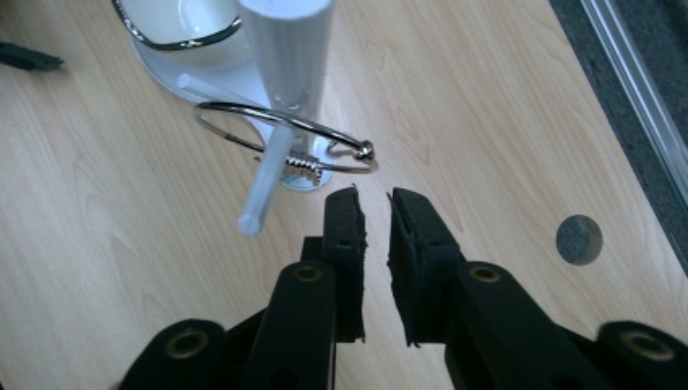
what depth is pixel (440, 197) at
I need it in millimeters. The depth of pixel (440, 197) is 331 mm.
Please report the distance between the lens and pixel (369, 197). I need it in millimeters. The picture puts pixel (369, 197) at a depth of 323 mm.
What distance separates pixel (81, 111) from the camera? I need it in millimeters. The distance between the camera and pixel (81, 111) comes out to 302 mm.
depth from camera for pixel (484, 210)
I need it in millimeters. The distance from the camera to pixel (484, 210) is 335 mm.
